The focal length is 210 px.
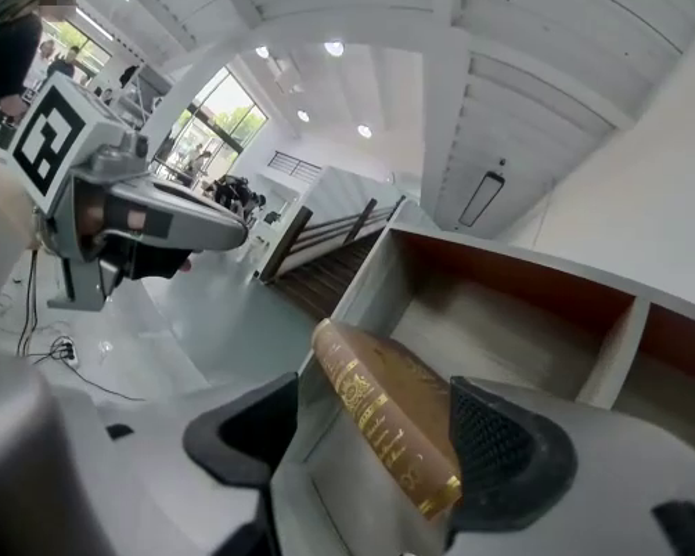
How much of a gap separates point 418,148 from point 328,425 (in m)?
6.263

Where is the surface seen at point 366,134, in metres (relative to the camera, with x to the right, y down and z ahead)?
(0.484, -4.437, 5.709)

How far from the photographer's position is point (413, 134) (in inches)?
179.27

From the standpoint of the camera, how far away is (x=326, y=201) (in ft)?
10.959

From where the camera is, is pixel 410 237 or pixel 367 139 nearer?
pixel 410 237

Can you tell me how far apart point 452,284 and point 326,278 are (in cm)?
332.1

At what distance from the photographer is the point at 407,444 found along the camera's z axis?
0.115 m

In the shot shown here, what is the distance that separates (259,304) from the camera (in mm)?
2403

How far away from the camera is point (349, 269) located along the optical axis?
405.2 cm

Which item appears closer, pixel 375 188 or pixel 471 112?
pixel 471 112

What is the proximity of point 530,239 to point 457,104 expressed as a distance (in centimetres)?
134.7

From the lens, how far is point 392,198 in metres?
6.191

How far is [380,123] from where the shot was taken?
490.5 centimetres

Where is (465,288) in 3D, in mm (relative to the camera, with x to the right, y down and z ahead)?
(192, 17, 307)

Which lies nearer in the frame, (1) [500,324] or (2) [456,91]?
(1) [500,324]

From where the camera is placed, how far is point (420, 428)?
0.124 metres

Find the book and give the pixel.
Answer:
(382, 407)

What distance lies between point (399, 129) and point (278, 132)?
4.989m
